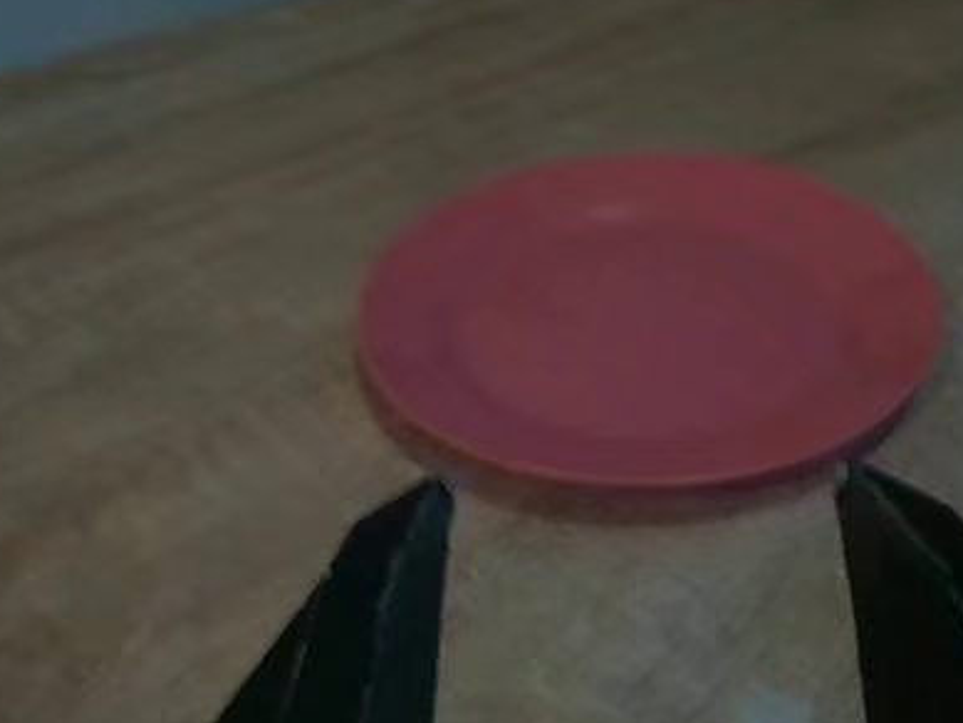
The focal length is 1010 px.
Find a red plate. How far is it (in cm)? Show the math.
Location: (637, 320)
Edge pixels: (362, 320), (939, 320)
Size in the image = 939 − 362 = 577 px
Real size ≈ 18.8 cm
Depth = focal length × real size / size in the image = 1010 × 18.8 / 577 = 32.9 cm
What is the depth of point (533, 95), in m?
0.535
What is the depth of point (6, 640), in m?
0.263
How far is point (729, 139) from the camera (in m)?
0.471
